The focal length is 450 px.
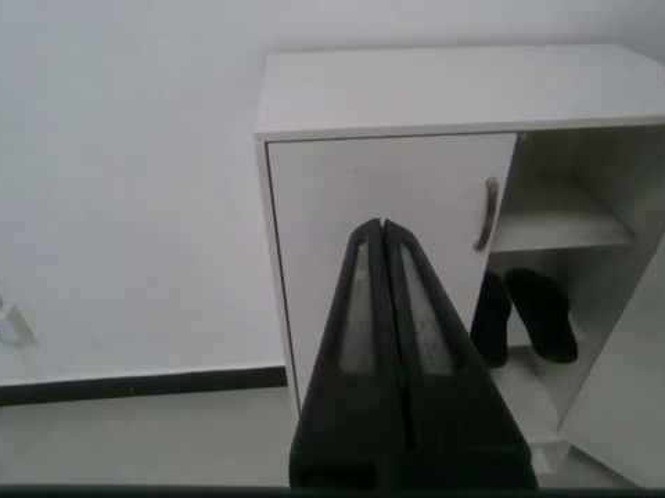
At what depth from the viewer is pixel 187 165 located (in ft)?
2.488

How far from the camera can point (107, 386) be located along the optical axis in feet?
3.540

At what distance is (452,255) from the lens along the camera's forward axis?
540mm

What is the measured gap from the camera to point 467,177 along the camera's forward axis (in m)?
0.474

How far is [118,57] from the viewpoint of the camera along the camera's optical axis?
0.656 meters

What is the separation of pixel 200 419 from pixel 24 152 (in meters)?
0.666

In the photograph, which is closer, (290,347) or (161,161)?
(290,347)

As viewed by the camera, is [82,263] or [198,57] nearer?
[198,57]

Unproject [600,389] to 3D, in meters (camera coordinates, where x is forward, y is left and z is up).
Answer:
(0.741, -0.446, -0.234)

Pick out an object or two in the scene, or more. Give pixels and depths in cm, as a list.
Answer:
- shelf (554, 227): 65.0 cm

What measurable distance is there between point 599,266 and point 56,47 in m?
0.871

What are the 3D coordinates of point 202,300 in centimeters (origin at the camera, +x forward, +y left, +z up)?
(94.5, 26.4, -10.7)

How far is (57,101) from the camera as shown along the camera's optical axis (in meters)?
0.687

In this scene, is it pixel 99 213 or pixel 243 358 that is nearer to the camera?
pixel 99 213

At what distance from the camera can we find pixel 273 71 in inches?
22.73

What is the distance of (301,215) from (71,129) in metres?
0.460

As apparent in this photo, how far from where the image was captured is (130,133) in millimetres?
723

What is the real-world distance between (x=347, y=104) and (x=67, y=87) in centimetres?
45.6
